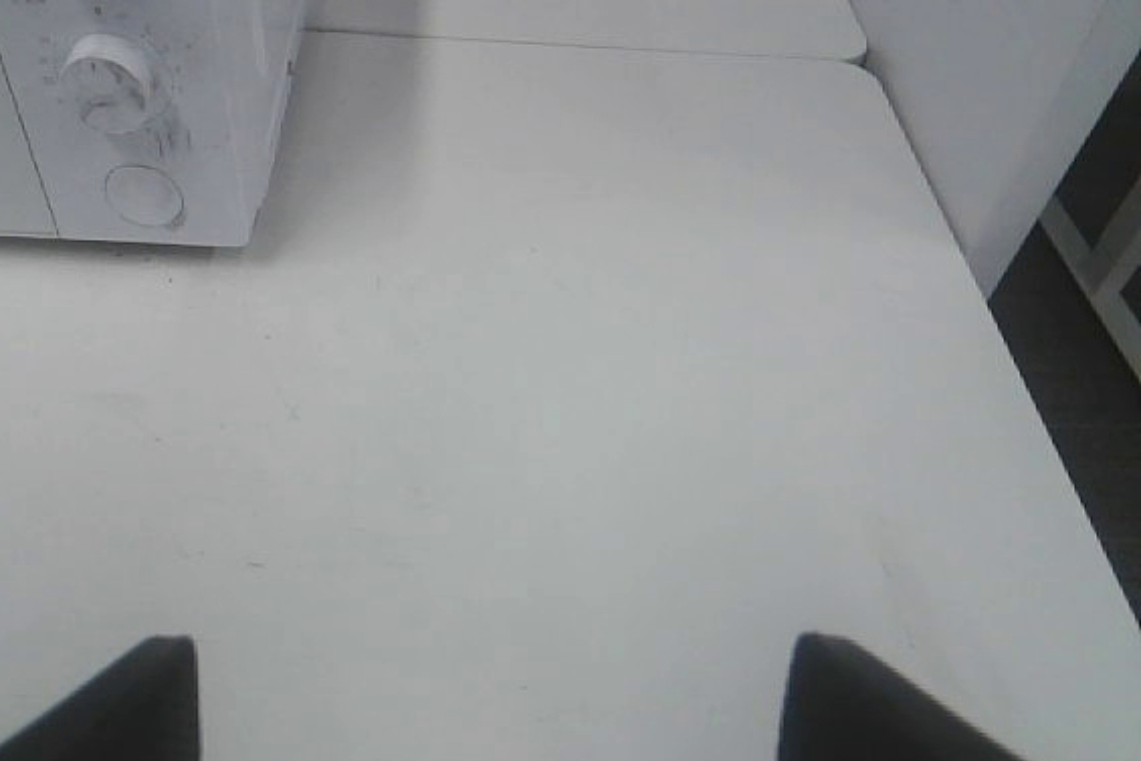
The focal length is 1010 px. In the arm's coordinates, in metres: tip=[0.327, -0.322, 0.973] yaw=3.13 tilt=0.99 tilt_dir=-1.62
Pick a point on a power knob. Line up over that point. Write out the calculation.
Power knob: at (106, 75)
Where the gripper would land: below the picture
Gap right in the picture ≈ -0.146 m
Gap up in the picture ≈ 0.323 m
Picture right, in the arm's axes = (cos(yaw), sin(yaw)) = (cos(3.13), sin(3.13)) = (-1.000, 0.012)
Picture up, in the arm's axes = (-sin(yaw), cos(yaw)) = (-0.012, -1.000)
Move = gap right * picture right + gap up * picture up = -0.146 * (-1.000, 0.012) + 0.323 * (-0.012, -1.000) = (0.142, -0.325) m
Goal = tip + move = (0.327, -0.322) + (0.142, -0.325) = (0.469, -0.647) m
Length of the move = sqrt(0.142^2 + (-0.325)^2) = 0.355 m
Lined up before moving (within 0.02 m)? 0.355 >= 0.02, so no
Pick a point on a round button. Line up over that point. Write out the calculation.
Round button: at (142, 192)
Where the gripper would land: below the picture
Gap right in the picture ≈ -0.148 m
Gap up in the picture ≈ 0.335 m
Picture right, in the arm's axes = (cos(yaw), sin(yaw)) = (cos(3.13), sin(3.13)) = (-1.000, 0.012)
Picture up, in the arm's axes = (-sin(yaw), cos(yaw)) = (-0.012, -1.000)
Move = gap right * picture right + gap up * picture up = -0.148 * (-1.000, 0.012) + 0.335 * (-0.012, -1.000) = (0.144, -0.337) m
Goal = tip + move = (0.327, -0.322) + (0.144, -0.337) = (0.471, -0.659) m
Length of the move = sqrt(0.144^2 + (-0.337)^2) = 0.366 m
Lined up before moving (within 0.02 m)? 0.366 >= 0.02, so no
